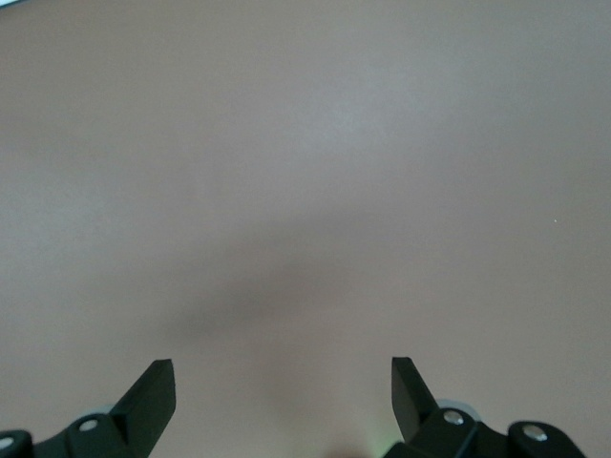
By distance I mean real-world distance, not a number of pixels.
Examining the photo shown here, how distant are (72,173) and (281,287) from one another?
1.330ft

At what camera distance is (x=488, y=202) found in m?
0.611

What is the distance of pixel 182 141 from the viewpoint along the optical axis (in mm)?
607

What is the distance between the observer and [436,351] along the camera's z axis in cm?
66.1

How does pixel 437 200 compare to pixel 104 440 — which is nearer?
pixel 104 440

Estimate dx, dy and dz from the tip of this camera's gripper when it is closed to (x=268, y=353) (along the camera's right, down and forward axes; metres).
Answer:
(-0.061, 0.164, 0.507)

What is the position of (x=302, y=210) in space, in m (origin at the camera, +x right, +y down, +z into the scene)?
(-0.010, -0.034, 0.622)

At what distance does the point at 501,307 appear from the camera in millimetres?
643

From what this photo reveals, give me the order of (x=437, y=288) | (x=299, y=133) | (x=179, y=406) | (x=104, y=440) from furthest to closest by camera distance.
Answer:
(x=179, y=406), (x=437, y=288), (x=299, y=133), (x=104, y=440)

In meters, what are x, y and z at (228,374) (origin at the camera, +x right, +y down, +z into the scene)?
(-0.147, 0.267, 0.681)

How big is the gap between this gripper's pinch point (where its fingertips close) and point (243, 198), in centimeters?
48.1

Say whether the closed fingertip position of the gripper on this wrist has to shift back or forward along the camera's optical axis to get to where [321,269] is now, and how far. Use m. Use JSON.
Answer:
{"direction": "forward", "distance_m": 0.476}

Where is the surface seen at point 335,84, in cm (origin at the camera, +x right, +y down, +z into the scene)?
(4.4, -23.2, 58.4)

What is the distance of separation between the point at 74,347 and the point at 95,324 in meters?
0.064

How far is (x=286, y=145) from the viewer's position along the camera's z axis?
1.980ft

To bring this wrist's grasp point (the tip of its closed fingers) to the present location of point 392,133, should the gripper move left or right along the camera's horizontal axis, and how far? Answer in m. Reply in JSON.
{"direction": "right", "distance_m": 0.148}

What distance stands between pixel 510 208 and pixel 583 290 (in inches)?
7.89

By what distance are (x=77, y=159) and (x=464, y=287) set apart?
69.4 cm

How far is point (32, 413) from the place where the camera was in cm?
70.5

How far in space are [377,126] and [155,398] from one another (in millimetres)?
539

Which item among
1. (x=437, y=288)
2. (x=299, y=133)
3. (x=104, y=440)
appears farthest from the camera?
(x=437, y=288)

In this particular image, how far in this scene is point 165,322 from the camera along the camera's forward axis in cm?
66.5

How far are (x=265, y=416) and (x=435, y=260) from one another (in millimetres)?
427

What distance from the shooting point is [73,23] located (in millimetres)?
577

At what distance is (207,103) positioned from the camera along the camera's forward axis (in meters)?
0.594

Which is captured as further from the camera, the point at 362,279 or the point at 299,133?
the point at 362,279

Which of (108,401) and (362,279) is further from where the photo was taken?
(108,401)
